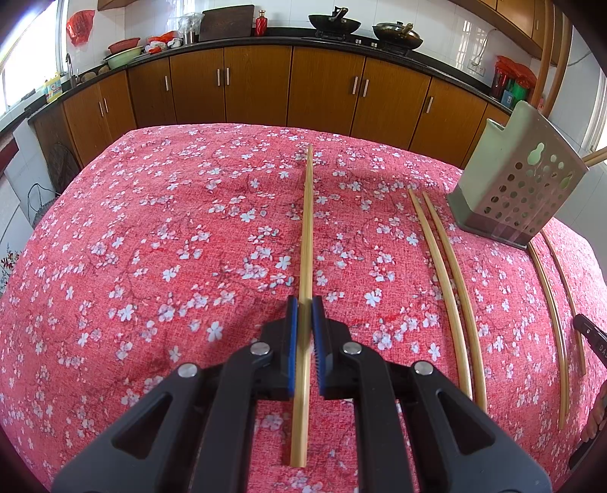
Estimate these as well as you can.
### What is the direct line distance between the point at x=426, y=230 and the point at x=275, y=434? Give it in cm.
About 18.1 cm, straight-line.

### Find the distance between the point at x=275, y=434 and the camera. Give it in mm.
83 mm or so.

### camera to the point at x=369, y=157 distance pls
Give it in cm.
The point at x=369, y=157 sits about 24.3 cm away.

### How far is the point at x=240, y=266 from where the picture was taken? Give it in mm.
139 mm, roughly.

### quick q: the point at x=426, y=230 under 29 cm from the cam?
Yes

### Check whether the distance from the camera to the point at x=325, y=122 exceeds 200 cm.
No

